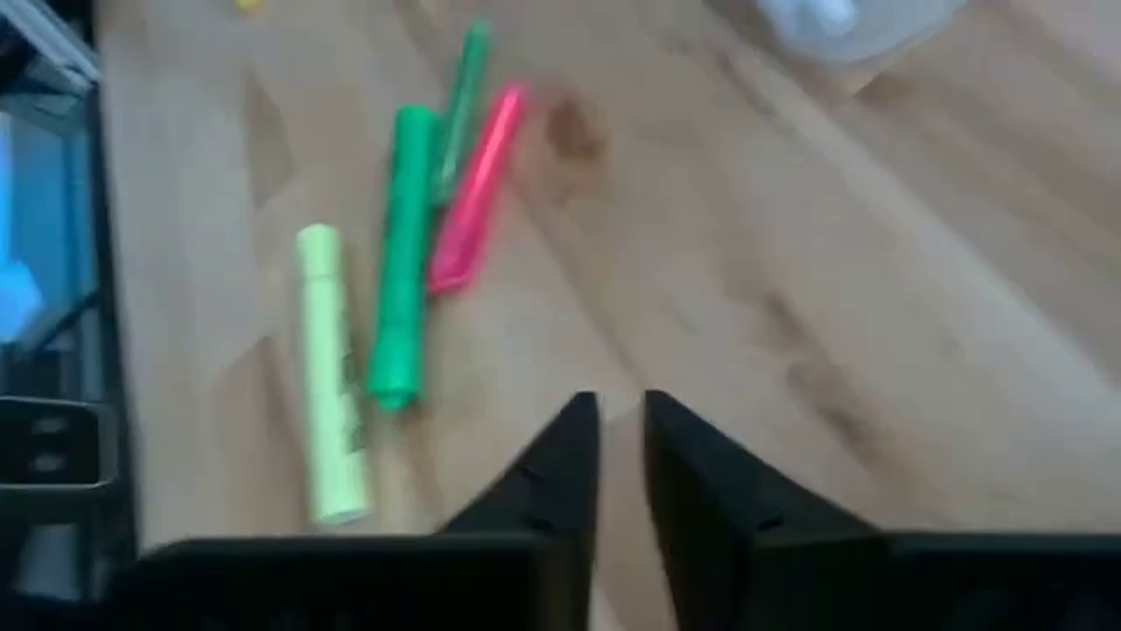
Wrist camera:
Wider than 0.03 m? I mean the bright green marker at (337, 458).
no
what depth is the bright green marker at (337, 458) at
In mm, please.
The camera is 191 mm from the bright green marker at (337, 458).
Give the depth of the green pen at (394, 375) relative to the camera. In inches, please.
Its depth is about 7.5 in.
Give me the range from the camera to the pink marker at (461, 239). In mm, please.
Maybe 206 mm.
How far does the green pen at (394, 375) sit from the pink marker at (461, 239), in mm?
About 54 mm, straight-line.
